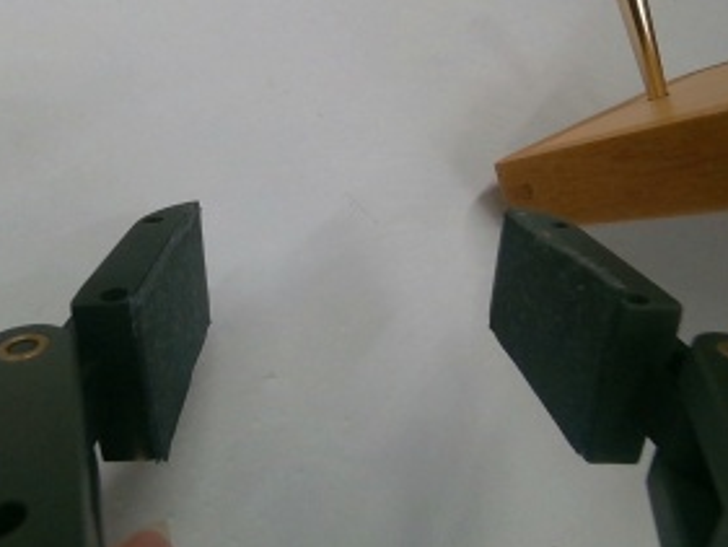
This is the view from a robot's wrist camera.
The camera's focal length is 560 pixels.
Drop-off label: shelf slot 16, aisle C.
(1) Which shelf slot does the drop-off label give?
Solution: The label gives shelf slot 16.
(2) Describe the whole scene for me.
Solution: Two dark gripper jaws are held open over a plain, pale surface. At the upper right, part of a brown wooden piece with a shiny gold-coloured rod standing on it is in view. A bit of what looks like a fingertip shows at the bottom edge.
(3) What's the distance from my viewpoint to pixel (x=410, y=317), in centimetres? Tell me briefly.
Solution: The depth of pixel (x=410, y=317) is 13.7 centimetres.
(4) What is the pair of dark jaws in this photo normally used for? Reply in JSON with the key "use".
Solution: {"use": "gripping and holding objects"}
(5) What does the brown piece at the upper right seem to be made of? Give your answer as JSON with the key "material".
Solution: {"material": "wood"}
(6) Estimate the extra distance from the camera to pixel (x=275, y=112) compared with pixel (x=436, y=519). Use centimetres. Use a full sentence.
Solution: The additional distance from the camera to pixel (x=275, y=112), beyond pixel (x=436, y=519), is 3.8 centimetres.
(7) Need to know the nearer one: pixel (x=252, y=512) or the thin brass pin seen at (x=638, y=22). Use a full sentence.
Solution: Pixel (x=252, y=512) and the thin brass pin seen at (x=638, y=22) differ in depth, and the closer of them is pixel (x=252, y=512).
